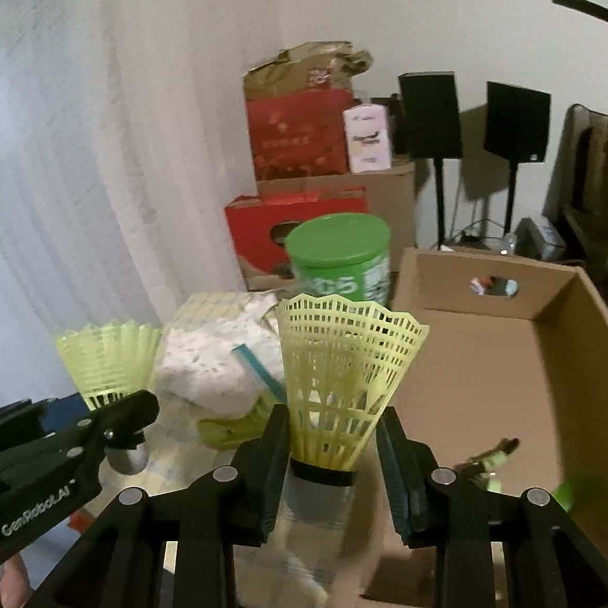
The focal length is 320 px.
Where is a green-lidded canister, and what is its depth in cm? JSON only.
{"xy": [339, 253], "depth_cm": 27.5}
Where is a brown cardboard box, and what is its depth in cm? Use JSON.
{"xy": [388, 190], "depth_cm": 65.9}
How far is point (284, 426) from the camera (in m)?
0.105
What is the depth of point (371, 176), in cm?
64.8
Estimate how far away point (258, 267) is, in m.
0.770
